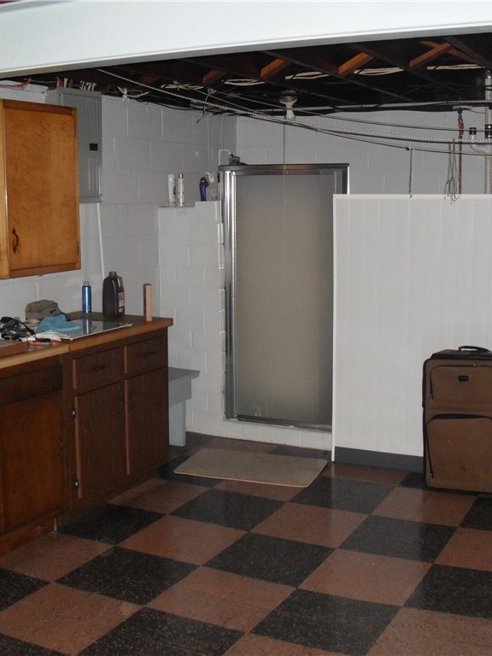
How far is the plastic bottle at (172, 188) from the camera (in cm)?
598.1
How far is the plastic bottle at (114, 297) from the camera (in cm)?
525.5
